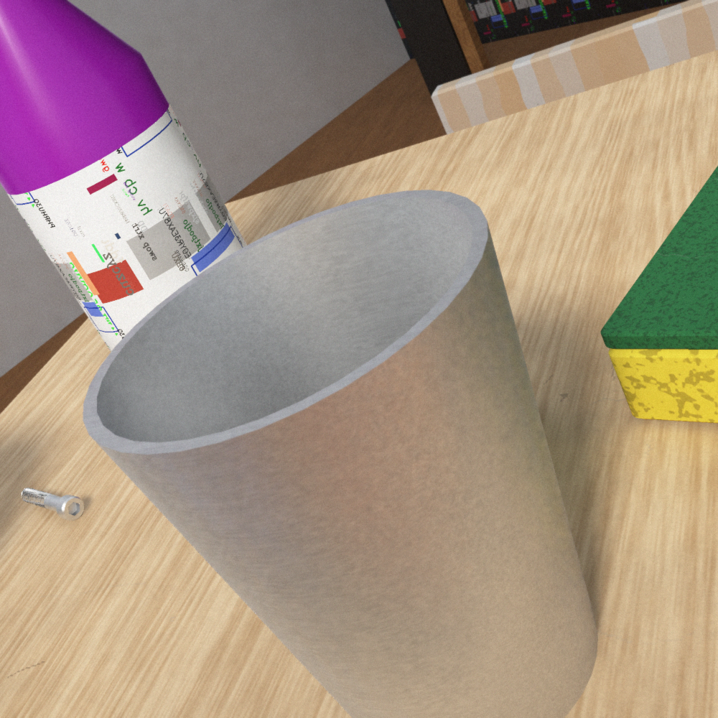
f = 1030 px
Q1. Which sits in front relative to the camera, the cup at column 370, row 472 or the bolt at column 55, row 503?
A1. the cup

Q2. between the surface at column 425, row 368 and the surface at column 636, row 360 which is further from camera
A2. the surface at column 636, row 360

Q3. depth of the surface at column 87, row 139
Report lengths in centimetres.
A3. 33.0 cm

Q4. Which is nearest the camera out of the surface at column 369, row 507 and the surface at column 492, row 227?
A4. the surface at column 369, row 507

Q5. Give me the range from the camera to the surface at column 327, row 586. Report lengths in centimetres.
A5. 18.4 cm

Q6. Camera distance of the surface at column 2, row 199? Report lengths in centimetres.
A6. 295.9 cm

